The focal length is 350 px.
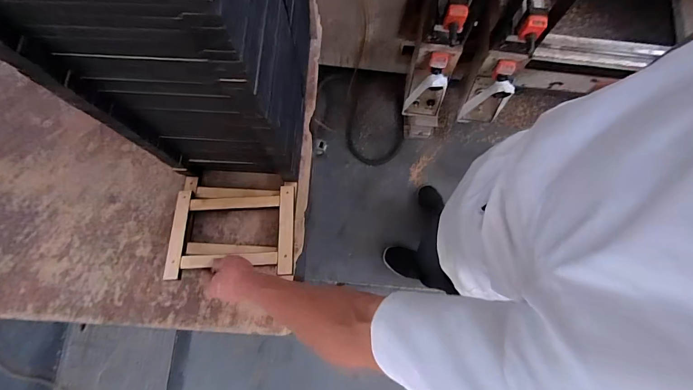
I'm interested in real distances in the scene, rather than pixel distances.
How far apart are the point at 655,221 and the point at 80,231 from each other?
2.966ft

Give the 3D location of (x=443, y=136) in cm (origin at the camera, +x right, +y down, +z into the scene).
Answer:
(42.8, -25.7, 152.5)

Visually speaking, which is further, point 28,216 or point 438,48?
point 438,48

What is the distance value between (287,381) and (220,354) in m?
0.286

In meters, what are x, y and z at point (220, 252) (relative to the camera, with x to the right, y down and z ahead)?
(-0.245, 0.111, 0.674)

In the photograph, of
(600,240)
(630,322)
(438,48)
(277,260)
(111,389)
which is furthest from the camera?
(111,389)

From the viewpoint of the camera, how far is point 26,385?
131.7cm

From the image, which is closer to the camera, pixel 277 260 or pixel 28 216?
pixel 277 260

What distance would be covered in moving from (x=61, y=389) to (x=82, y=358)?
12.7cm

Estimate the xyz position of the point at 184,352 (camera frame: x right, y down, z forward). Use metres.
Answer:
(-0.618, 0.602, 1.329)

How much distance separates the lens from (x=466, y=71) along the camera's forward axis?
143.9 centimetres

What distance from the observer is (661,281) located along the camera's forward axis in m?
0.144

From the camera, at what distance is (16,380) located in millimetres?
1319

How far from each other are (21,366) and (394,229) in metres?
1.525

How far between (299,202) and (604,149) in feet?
1.852

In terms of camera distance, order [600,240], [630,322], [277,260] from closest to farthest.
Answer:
[630,322] → [600,240] → [277,260]

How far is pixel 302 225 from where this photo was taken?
2.385 feet

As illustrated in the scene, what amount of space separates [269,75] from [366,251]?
1.052 m

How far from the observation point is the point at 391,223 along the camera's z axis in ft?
4.673

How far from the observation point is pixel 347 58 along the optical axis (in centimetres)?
147.8

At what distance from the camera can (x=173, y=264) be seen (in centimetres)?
64.5

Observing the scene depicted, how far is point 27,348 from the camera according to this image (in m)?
1.329

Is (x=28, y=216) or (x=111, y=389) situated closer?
(x=28, y=216)
